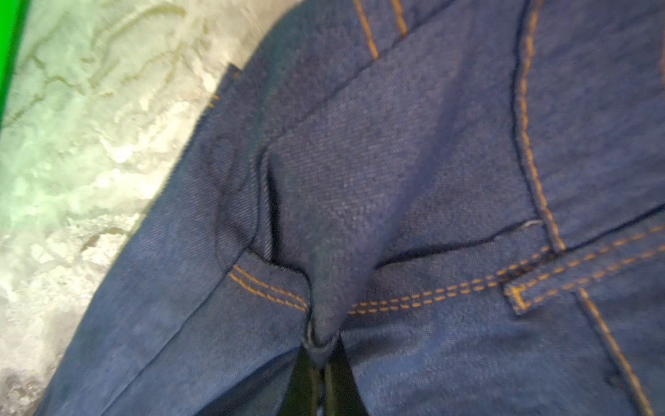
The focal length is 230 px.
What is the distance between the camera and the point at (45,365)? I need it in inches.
6.4 in.

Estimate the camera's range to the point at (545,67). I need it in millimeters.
Approximately 67 mm.

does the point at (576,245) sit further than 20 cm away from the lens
No.

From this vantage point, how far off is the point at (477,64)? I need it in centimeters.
Looks like 7.1 cm.

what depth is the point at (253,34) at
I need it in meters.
It's 0.091 m away.

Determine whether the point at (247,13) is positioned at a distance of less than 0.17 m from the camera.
Yes.

